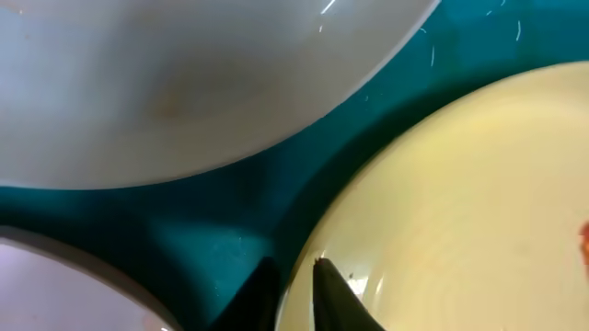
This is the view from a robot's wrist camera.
Along where the gripper points, the separation between its tips and the turquoise tray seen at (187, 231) is 0.4 inches.
Compared with the jaws, the turquoise tray is off to the left.
Straight-line range from the fingertips to the white plate seen at (156, 86): 2.7 inches.
To bring the jaws onto the turquoise tray vertically in the wrist view, the gripper should travel 0.3 inches up.
